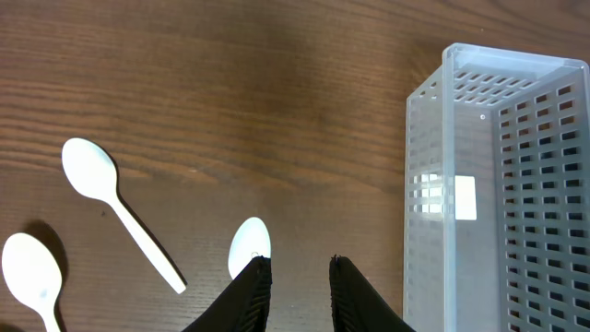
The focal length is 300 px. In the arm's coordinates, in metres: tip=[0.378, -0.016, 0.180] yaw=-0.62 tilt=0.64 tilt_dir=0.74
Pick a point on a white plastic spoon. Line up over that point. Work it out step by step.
White plastic spoon: at (31, 272)
Where the gripper would land: (264, 236)
Error right in the image ≈ -0.188 m
Error up in the image ≈ -0.028 m
Image right, in the arm's axes = (cos(yaw), sin(yaw)) = (cos(-0.62), sin(-0.62)) = (0.814, -0.581)
Image up, in the arm's axes = (-sin(yaw), cos(yaw)) = (0.581, 0.814)
Move = error right × image right + error up × image up = -0.188 × (0.814, -0.581) + (-0.028) × (0.581, 0.814) = (-0.169, 0.086) m
New position = tip + move = (0.378, -0.016) + (-0.169, 0.086) = (0.209, 0.070) m
Distance to move = √((-0.169)² + 0.086²) = 0.190 m
Lined up to begin with (within 0.02 m)? 0.190 ≥ 0.02, so no
